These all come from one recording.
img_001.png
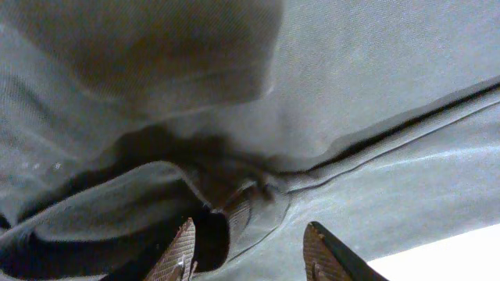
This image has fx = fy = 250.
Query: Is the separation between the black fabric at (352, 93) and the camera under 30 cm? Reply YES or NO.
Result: YES
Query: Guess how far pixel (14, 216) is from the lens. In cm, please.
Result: 15.4 cm
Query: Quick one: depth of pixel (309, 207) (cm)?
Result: 17.8 cm
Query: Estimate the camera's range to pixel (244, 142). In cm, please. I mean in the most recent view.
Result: 15.1 cm
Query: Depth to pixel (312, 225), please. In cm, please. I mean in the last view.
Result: 8.8 cm
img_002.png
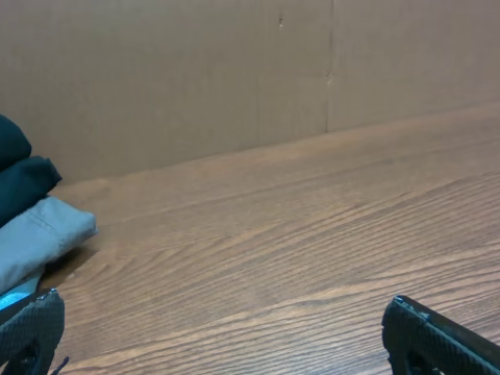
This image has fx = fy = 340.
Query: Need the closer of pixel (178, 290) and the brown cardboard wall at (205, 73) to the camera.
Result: pixel (178, 290)
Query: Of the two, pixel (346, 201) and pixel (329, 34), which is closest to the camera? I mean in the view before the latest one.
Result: pixel (329, 34)
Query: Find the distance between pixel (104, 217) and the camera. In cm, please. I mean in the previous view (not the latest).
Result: 16.1 cm
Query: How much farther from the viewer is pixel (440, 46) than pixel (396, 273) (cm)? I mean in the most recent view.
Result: 35.1 cm
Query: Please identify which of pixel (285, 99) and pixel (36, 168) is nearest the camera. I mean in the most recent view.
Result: pixel (36, 168)
